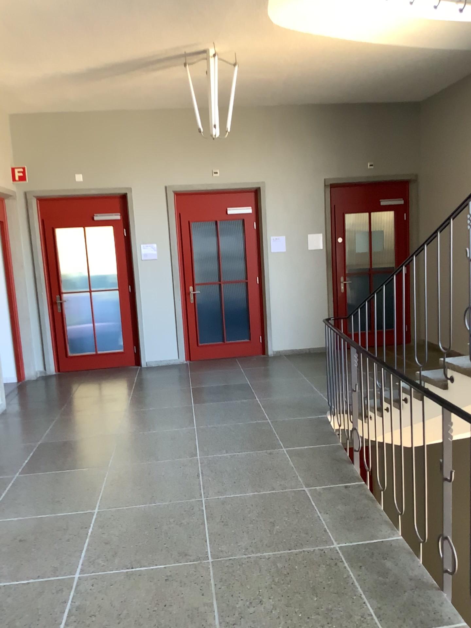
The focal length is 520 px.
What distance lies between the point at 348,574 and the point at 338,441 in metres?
1.65

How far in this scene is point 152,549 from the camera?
285 cm

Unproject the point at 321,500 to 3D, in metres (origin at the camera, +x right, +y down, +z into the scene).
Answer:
(0.55, 1.22, 3.29)

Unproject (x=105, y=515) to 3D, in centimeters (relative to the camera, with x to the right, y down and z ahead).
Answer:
(-80, 129, 323)

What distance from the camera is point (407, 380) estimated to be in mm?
3059

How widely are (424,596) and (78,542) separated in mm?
1846

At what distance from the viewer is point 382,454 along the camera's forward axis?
3133mm

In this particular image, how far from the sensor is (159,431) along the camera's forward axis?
4.65 meters

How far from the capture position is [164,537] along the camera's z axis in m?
2.96

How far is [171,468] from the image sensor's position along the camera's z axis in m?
3.86

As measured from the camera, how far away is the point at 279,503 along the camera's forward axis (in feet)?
10.8

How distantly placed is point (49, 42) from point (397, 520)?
14.7 ft

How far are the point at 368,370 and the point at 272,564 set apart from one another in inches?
61.4

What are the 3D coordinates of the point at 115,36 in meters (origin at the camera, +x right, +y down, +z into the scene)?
(-1.00, -2.27, 4.38)

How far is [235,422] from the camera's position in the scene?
4828 mm

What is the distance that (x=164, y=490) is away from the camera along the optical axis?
3.52 meters
